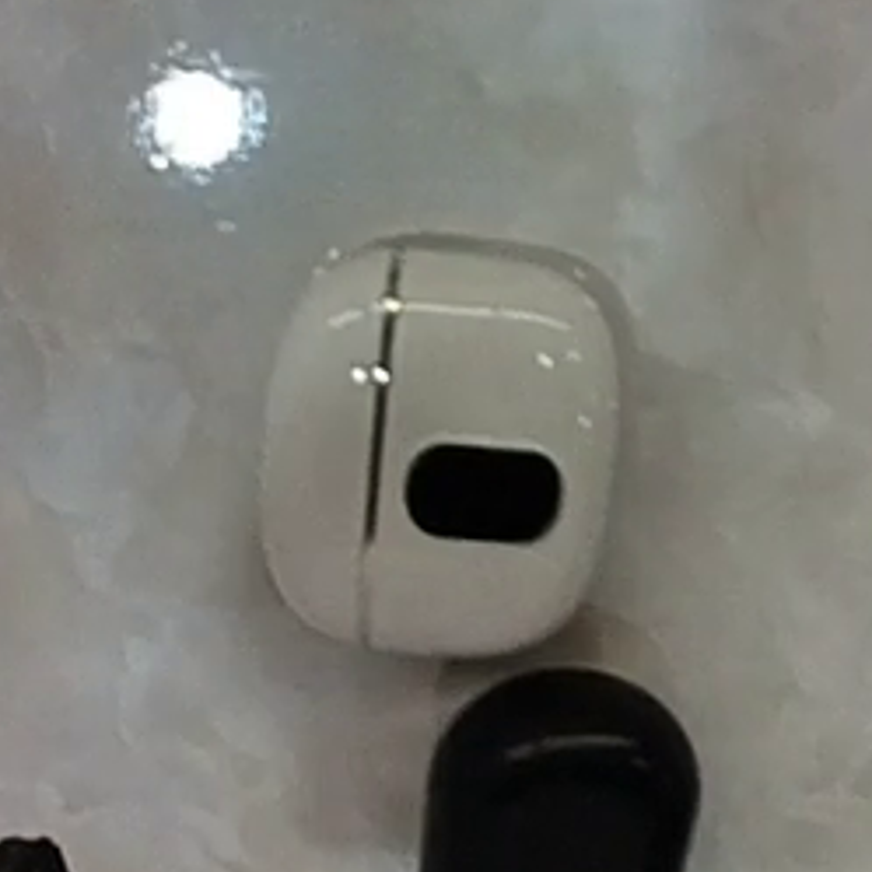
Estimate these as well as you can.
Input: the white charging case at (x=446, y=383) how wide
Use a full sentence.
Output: A grasp on the white charging case at (x=446, y=383) requires a jaw opening of about 0.043 meters.
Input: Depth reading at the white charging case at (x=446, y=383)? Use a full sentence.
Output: The distance from the camera to the white charging case at (x=446, y=383) comes out to 0.140 meters.
